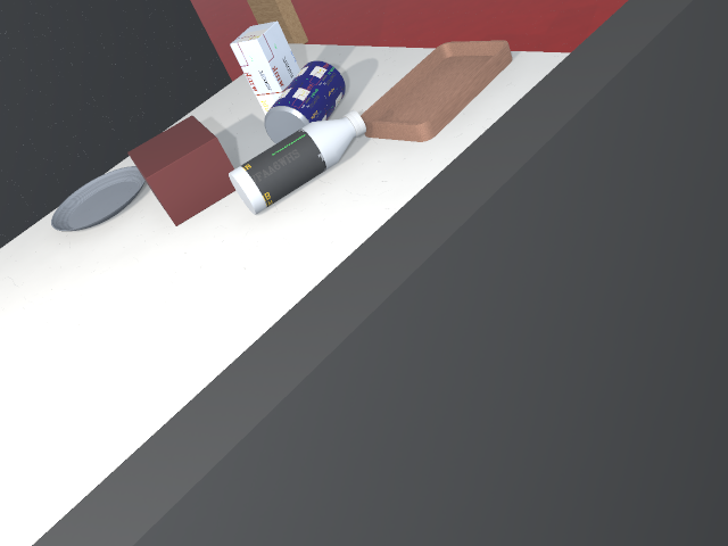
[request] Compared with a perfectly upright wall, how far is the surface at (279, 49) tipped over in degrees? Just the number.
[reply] 0
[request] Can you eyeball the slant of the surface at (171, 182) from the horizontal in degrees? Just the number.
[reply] 90
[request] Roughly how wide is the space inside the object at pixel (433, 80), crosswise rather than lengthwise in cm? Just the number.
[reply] 10.3
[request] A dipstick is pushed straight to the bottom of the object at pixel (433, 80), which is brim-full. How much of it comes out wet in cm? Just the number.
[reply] 1.9
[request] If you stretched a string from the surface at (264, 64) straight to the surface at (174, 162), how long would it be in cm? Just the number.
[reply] 19.9
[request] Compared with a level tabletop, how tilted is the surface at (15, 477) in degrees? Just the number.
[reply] 0
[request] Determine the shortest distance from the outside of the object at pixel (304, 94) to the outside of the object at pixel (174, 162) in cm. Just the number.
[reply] 6.1
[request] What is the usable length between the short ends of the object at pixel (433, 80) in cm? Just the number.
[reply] 18.1
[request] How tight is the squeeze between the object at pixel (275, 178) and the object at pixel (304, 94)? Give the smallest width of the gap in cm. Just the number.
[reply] 2.4
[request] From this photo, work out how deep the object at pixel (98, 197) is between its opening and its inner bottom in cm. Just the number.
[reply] 1.2
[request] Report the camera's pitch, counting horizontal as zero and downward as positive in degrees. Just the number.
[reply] 34
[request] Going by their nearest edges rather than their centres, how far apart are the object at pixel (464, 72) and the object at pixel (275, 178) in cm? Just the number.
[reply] 0.5
